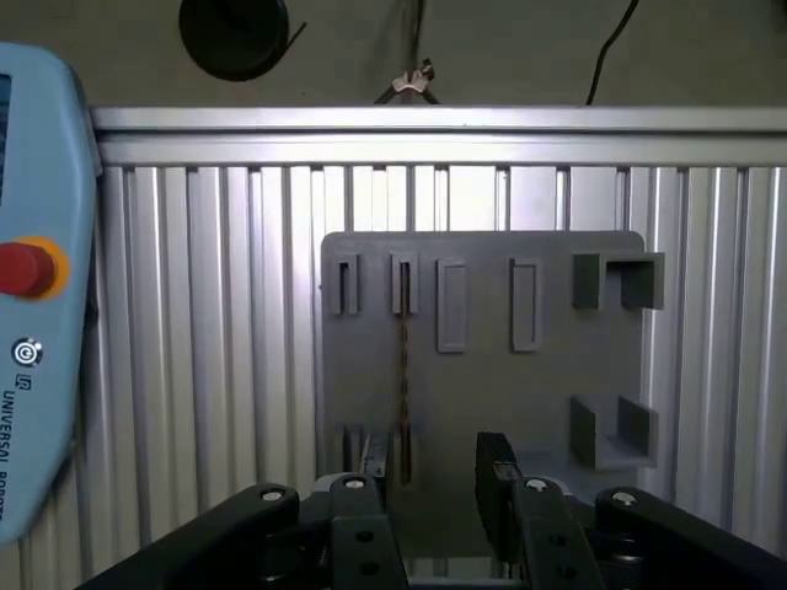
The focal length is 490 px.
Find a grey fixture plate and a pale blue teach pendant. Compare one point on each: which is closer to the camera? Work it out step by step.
Grey fixture plate: pixel (541, 393), depth ≈ 31.5 cm
Pale blue teach pendant: pixel (37, 309), depth ≈ 27.7 cm
Depths: 27.7 < 31.5
Answer: pale blue teach pendant
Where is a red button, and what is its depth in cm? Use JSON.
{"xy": [25, 269], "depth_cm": 25.9}
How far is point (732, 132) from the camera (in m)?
0.314
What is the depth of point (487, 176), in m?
0.312
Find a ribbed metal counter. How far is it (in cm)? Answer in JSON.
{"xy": [186, 309], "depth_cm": 31.2}
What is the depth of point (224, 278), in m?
0.313
